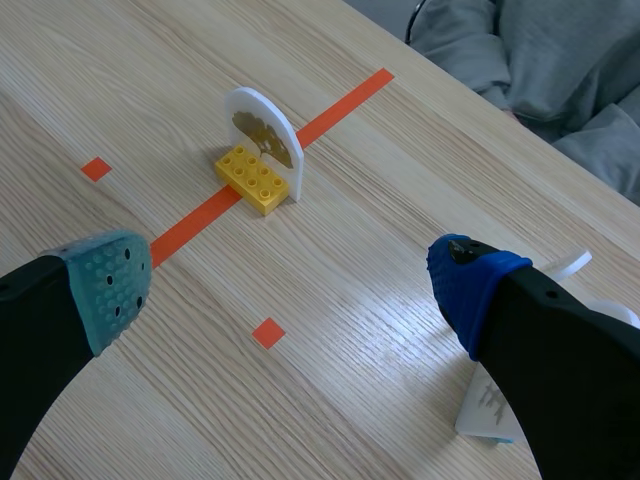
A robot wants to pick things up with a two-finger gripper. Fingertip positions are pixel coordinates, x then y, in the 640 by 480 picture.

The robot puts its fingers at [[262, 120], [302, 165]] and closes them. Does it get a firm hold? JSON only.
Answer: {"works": false, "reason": "finger_hits_object"}

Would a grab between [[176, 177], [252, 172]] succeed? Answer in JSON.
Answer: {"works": false, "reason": "finger_hits_object"}

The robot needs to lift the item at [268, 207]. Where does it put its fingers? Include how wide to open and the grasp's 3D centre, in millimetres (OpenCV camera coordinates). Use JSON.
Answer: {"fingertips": [[212, 124], [294, 118]], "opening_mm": 70, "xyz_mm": [-60, -99, 330]}

